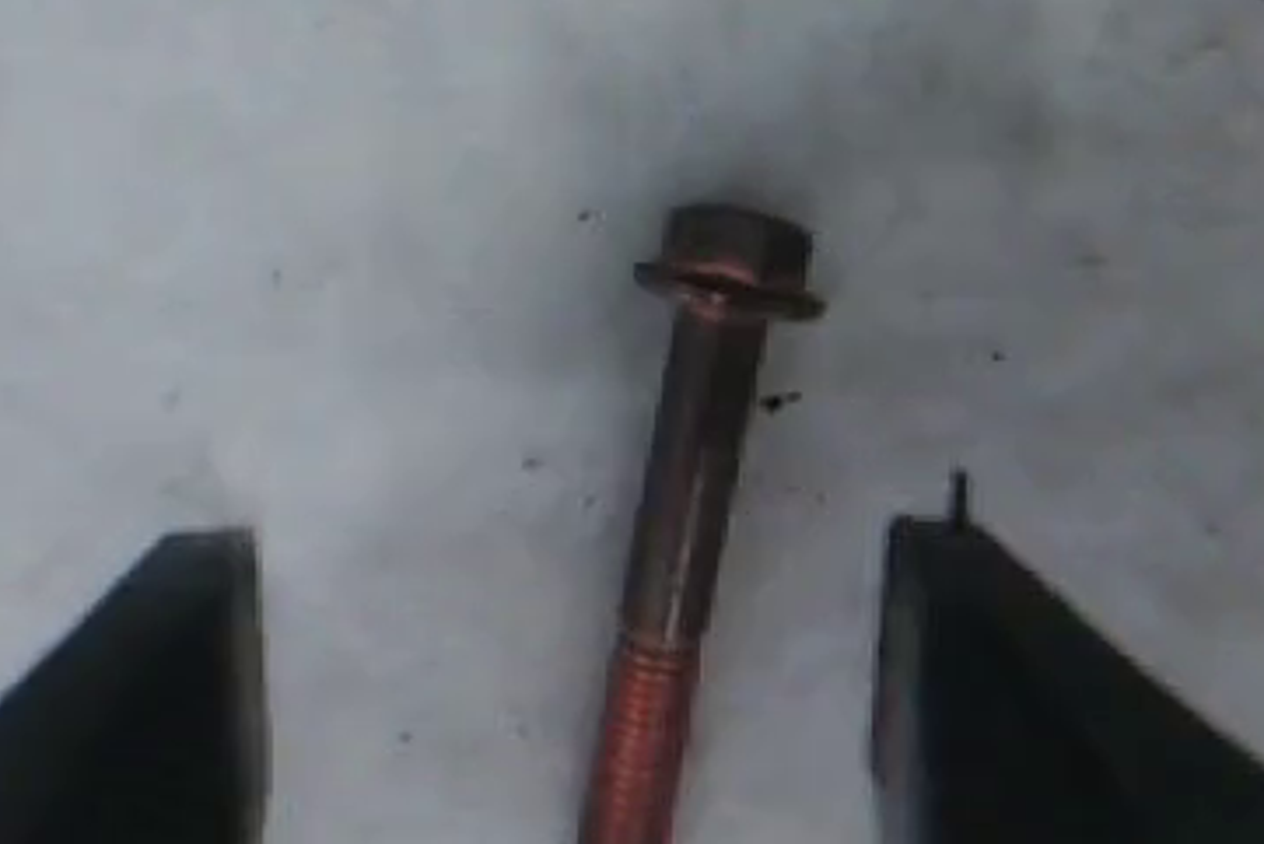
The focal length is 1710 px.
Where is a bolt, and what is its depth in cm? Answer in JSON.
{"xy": [733, 267], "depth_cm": 17.5}
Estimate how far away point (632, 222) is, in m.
0.19
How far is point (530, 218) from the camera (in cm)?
18.9
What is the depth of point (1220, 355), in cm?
19.4
